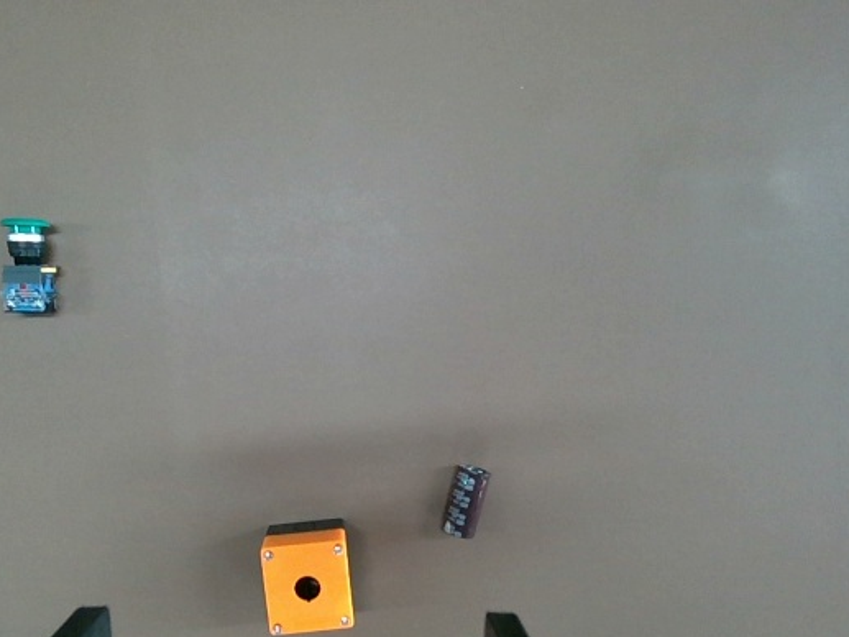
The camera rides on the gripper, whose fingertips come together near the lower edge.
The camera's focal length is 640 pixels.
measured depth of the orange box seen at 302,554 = 533mm
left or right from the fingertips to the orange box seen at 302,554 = Left
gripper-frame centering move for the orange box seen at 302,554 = Left 22mm, then down 114mm
